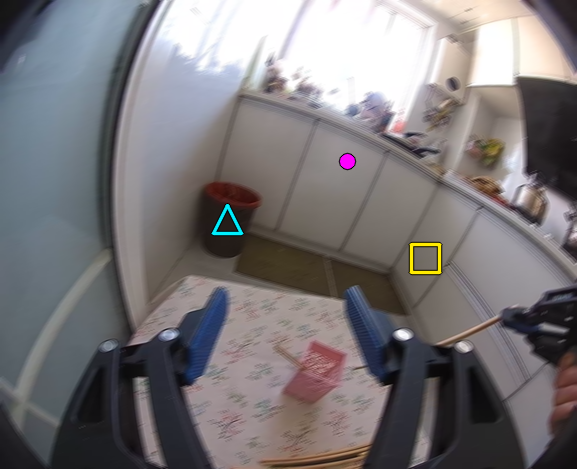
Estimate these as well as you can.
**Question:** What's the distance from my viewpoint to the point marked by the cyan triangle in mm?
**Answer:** That's 935 millimetres.

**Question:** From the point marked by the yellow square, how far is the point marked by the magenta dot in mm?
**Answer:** That's roughly 693 millimetres.

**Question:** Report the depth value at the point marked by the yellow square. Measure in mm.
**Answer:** Maybe 1078 millimetres.

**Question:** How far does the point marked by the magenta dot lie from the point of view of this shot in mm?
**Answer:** Around 1074 millimetres.

